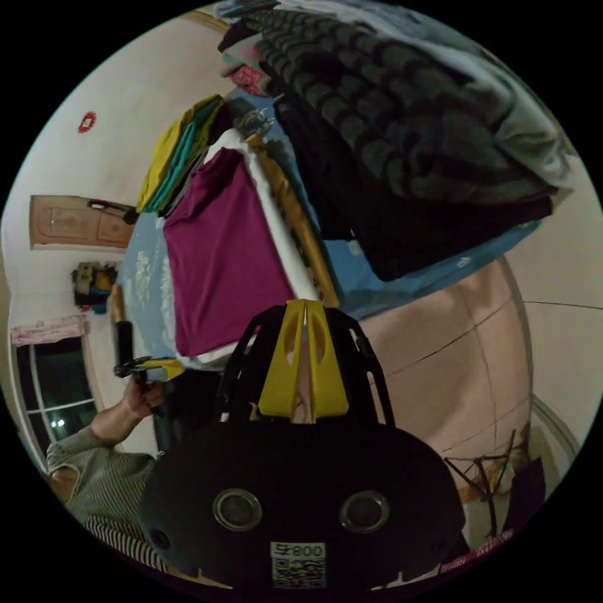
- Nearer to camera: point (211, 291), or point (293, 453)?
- I'd say point (293, 453).
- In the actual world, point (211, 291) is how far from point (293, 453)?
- It comes to 34.9 centimetres.
